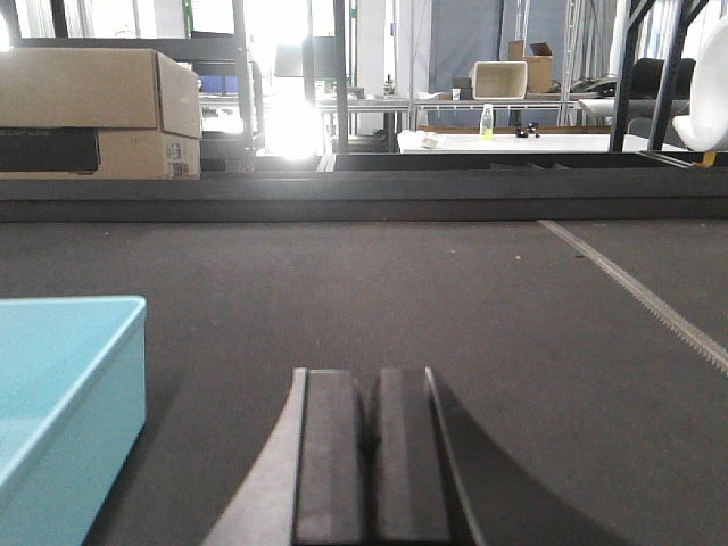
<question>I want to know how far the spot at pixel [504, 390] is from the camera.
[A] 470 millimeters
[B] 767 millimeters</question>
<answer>[A]</answer>
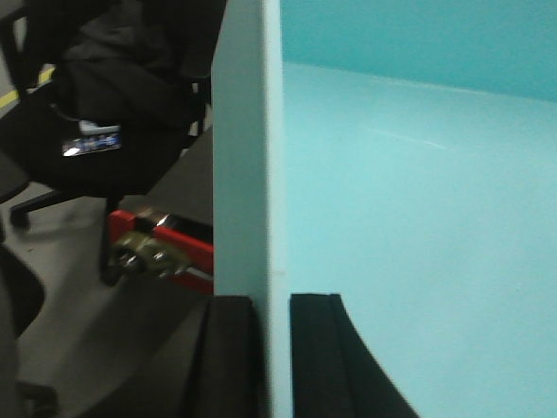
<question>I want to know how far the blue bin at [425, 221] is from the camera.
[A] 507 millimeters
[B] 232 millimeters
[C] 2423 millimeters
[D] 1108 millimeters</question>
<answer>[B]</answer>
